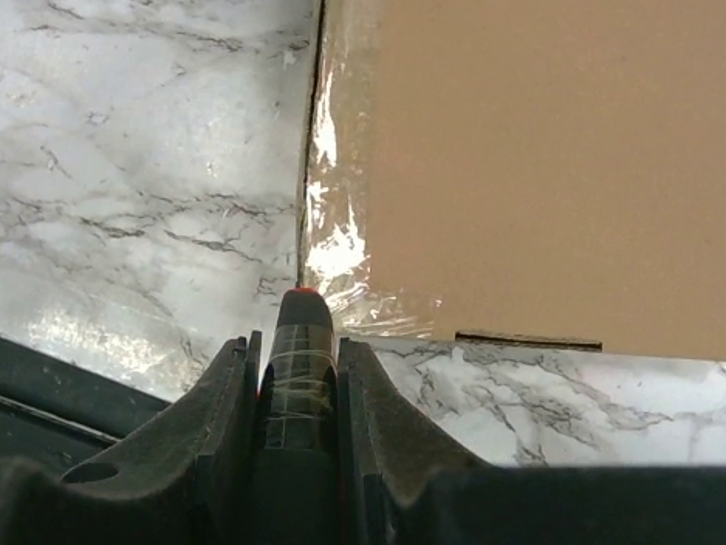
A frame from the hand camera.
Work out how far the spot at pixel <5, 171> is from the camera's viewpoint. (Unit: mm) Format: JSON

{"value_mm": 278}

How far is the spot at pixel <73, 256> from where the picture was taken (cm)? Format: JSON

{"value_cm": 28.3}

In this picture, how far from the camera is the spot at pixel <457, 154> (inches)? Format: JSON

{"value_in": 9.4}

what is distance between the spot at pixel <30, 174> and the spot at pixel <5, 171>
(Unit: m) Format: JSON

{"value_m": 0.012}

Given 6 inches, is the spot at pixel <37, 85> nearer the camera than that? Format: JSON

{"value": false}

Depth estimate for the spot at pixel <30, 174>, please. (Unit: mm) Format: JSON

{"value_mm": 280}

